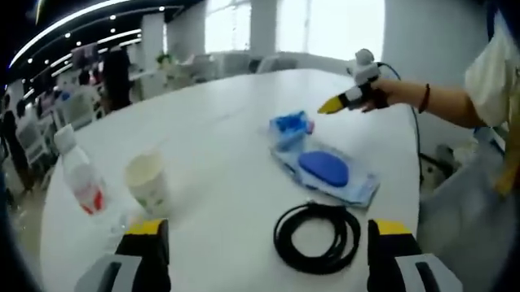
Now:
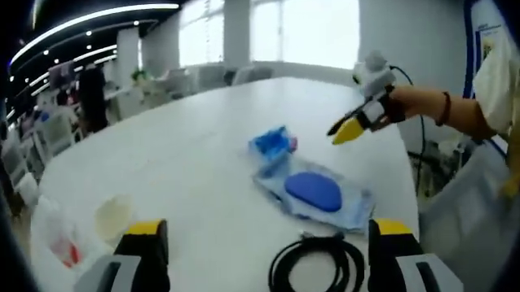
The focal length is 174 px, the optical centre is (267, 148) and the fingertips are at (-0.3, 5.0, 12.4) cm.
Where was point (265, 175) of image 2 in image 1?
[282, 149]
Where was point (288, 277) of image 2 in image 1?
[291, 238]
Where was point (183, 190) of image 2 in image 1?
[205, 159]
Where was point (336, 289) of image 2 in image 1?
[335, 251]
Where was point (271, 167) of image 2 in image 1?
[288, 143]
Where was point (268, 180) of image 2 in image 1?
[284, 153]
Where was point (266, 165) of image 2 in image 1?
[283, 141]
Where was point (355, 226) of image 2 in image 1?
[357, 200]
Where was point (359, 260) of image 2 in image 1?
[356, 229]
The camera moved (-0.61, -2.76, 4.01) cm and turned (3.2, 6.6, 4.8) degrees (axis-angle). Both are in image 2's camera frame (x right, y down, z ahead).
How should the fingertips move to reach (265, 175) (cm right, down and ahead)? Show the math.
Match in image 1: (282, 149)
Lens distortion: small
With the camera's turn undone = (282, 149) rotated by (-3.2, -6.6, -4.8) degrees = (262, 158)
Parallax in y = 158 - 175 = -17 px
Pixels from centre = 158 - 148 = 10 px
Depth = (focal length · move down - pixels from centre · move ahead) / parallax = (174 · (-2.76) - 10 · 4.01) / (-17) = (-480.24 - 40.1) / (-17) = -520.34 / (-17) = 30.6 cm
Right of the camera ≈ -0.2 cm
Down from the camera ≈ 4.8 cm
From the fingertips = (right, down, depth) - fingertips = (-0.2, 4.8, 30.6) - (-0.3, 5.0, 12.4) = (0.1, -0.2, 18.2) cm
Would the fingertips close on that exact spot? no
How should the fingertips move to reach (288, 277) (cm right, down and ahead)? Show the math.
Match in image 1: (291, 238)
Lens distortion: too large to triangulate
Depth ≈ 15.8 cm
Right of the camera ≈ 2.4 cm
Down from the camera ≈ 14.9 cm
From the fingertips = (right, down, depth) - fingertips = (2.4, 14.9, 15.8) - (-0.3, 5.0, 12.4) = (2.7, 9.9, 3.4) cm
Would the fingertips close on that exact spot? no
